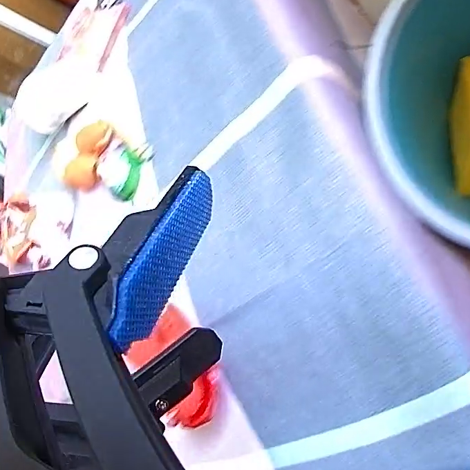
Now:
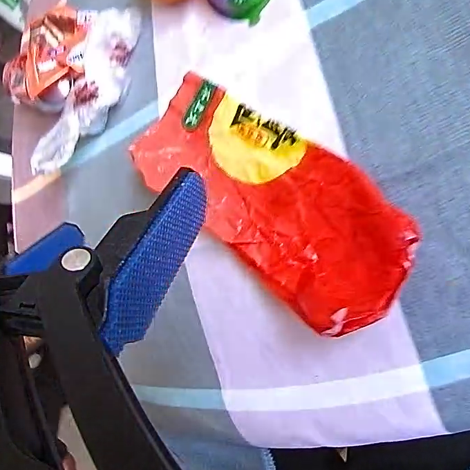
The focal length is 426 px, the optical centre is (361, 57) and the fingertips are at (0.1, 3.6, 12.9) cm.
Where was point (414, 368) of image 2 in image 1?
[262, 453]
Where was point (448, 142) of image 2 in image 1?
[243, 296]
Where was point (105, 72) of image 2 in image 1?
[55, 242]
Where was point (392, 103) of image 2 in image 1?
[207, 268]
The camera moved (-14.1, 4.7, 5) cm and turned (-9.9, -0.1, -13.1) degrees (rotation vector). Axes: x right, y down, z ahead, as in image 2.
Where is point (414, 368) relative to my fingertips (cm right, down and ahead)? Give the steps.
Match in image 1: (262, 453)
Lens distortion: too large to triangulate
Estimated depth ≈ 16.4 cm
Right of the camera ≈ 2.5 cm
Down from the camera ≈ 15.0 cm
Offset = (right, down, depth) - fingertips = (2.5, 15.0, 16.4) - (0.1, 3.6, 12.9) = (2.4, 11.4, 3.5) cm
Would the fingertips close on that exact spot? no
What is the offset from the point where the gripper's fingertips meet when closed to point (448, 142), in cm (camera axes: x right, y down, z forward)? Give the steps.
Match in image 1: (243, 296)
Lens distortion: too large to triangulate
Estimated depth ≈ 19.6 cm
Right of the camera = (x - centre x) · depth / focal length = (448 - 361) · 19.6 / 426 = 4.0 cm
Down from the camera = (y - centre y) · depth / focal length = (142 - 57) · 19.6 / 426 = 3.9 cm
Offset = (right, down, depth) - fingertips = (4.0, 3.9, 19.6) - (0.1, 3.6, 12.9) = (3.9, 0.3, 6.7) cm
Would the fingertips close on that exact spot? no
